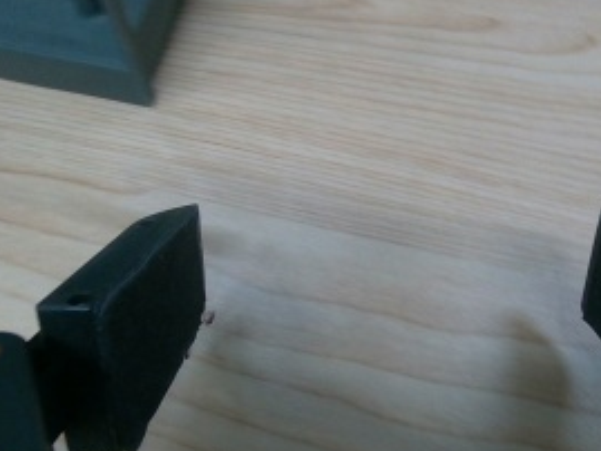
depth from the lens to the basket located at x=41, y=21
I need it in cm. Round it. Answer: 14 cm
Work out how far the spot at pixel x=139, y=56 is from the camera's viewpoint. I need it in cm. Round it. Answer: 14 cm
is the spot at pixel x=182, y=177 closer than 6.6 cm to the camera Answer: No
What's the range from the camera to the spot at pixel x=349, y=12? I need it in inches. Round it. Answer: 6 in
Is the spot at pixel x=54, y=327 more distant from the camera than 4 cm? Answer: Yes
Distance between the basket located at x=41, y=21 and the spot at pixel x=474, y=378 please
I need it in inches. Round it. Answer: 6 in
